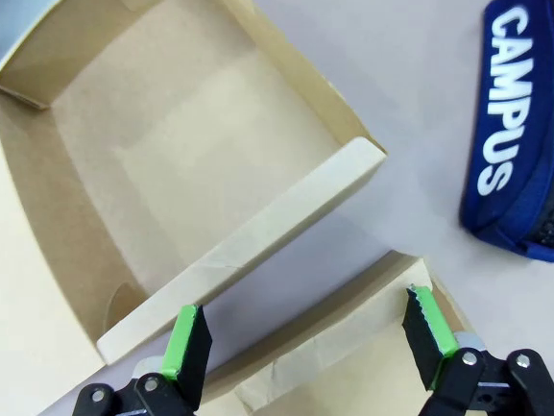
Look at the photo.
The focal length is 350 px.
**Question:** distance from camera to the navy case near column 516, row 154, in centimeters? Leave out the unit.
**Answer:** 19.1

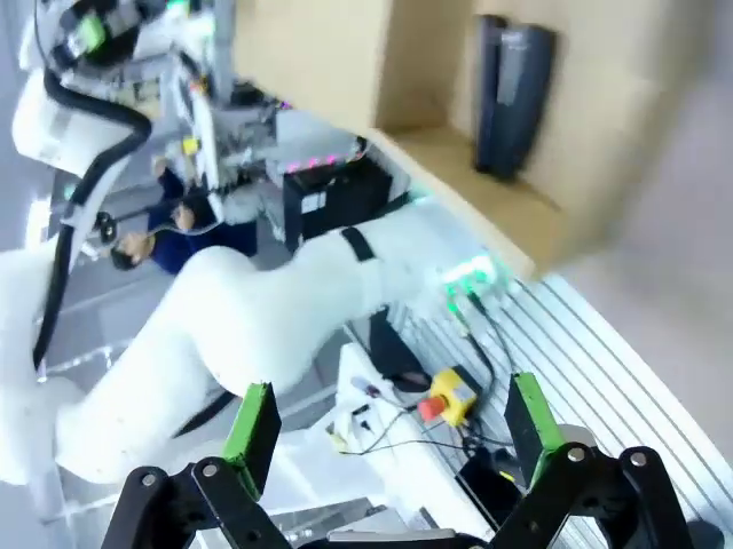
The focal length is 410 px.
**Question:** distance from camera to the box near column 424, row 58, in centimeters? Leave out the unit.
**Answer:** 29.3

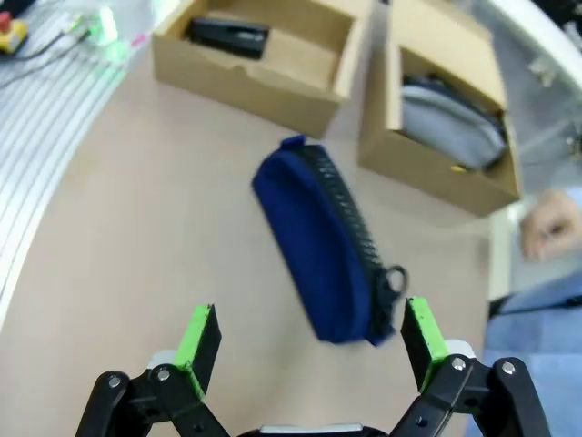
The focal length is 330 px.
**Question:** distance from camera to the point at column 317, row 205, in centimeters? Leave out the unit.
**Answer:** 31.5

